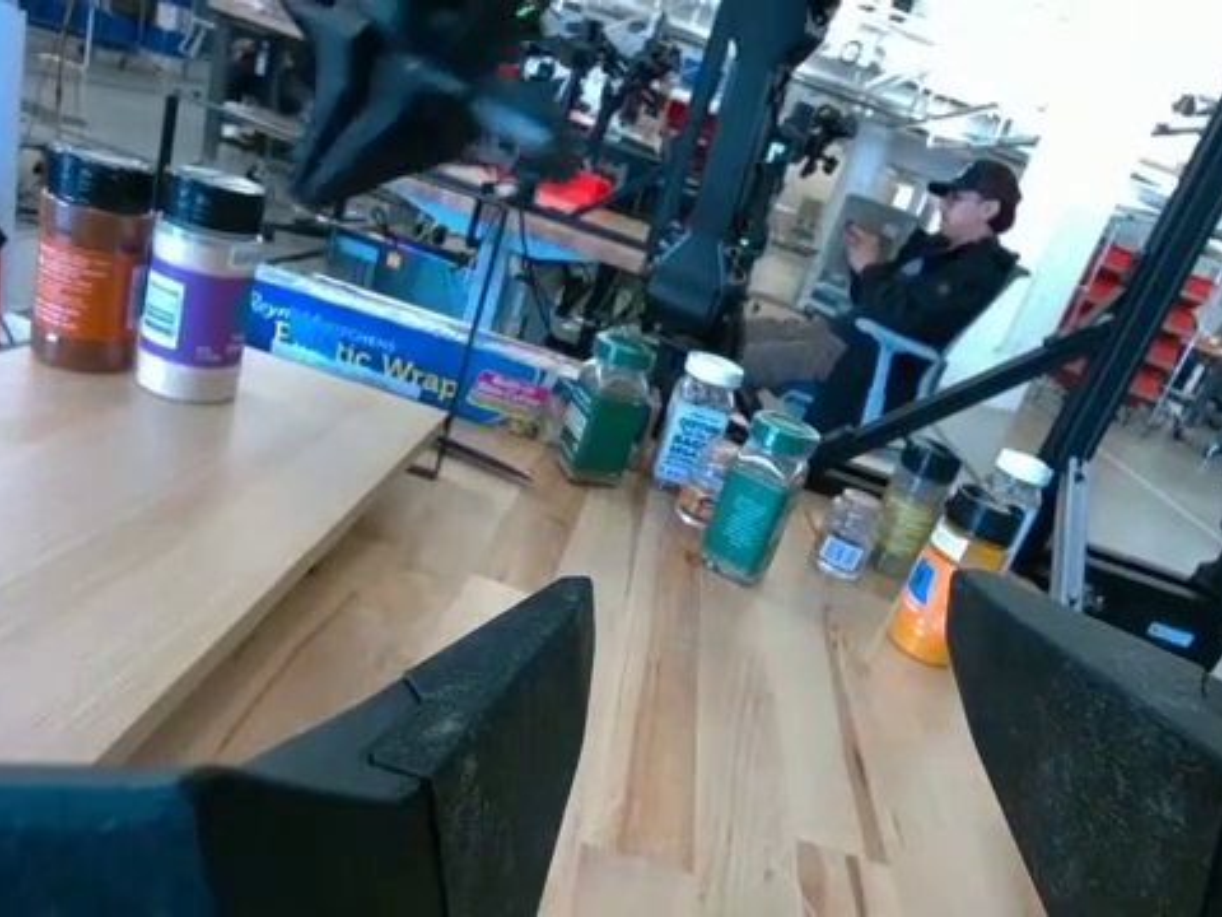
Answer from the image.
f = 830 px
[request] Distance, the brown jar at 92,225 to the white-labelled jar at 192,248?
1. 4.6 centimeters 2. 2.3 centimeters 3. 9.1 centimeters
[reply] 1. 4.6 centimeters
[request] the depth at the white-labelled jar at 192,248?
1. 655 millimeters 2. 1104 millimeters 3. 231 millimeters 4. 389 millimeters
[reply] 4. 389 millimeters
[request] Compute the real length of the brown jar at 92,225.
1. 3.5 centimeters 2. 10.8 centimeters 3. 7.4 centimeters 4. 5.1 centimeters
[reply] 2. 10.8 centimeters
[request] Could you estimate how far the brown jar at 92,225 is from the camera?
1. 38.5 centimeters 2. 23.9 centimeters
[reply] 1. 38.5 centimeters
